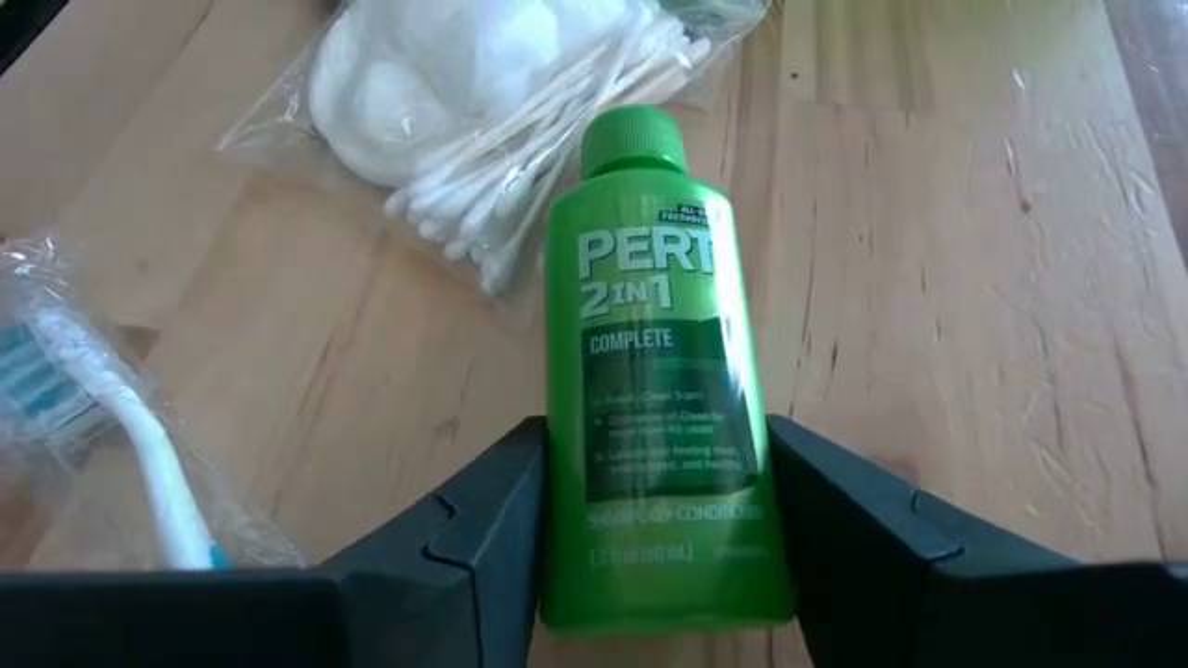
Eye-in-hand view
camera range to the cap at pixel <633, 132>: 11.9 cm
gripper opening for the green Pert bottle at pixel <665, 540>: 3.4 cm
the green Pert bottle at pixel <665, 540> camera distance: 8.2 cm
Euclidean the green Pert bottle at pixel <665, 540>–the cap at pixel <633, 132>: 7.8 cm
